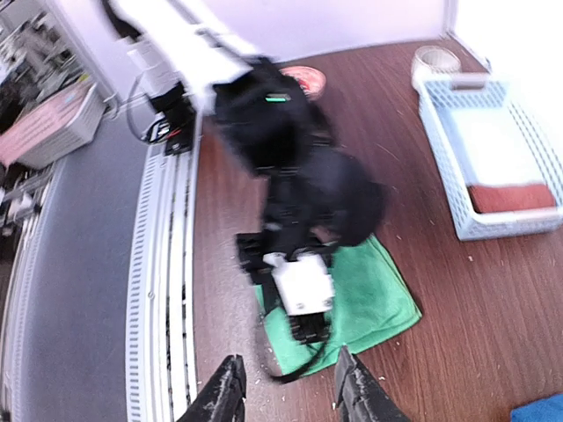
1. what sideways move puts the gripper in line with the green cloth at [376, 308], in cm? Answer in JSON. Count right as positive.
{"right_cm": 11.4}
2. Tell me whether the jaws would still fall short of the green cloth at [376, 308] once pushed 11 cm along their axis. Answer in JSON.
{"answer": true}
